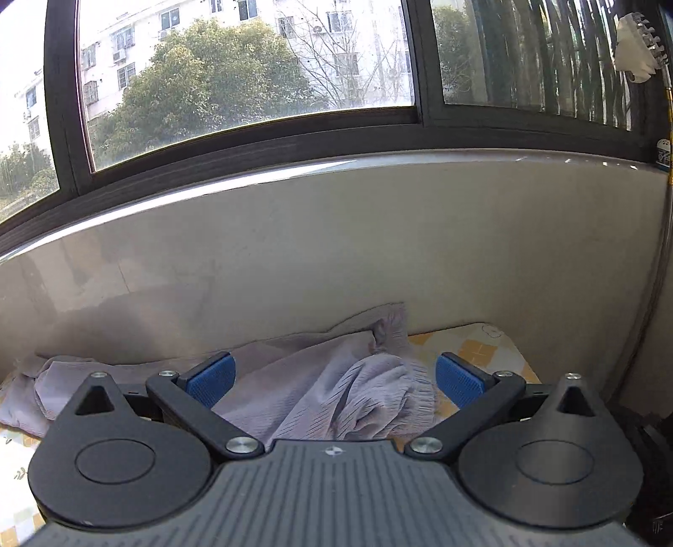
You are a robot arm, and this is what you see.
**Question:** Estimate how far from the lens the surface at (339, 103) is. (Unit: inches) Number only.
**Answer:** 19.7

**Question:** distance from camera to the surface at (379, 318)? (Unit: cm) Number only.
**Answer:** 49.9

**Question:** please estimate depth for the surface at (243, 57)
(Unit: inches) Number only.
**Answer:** 17.8

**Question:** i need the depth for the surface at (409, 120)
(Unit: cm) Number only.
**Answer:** 49.0

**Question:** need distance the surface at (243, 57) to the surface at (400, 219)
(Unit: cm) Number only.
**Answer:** 40.3

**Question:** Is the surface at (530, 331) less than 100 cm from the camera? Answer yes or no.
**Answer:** Yes

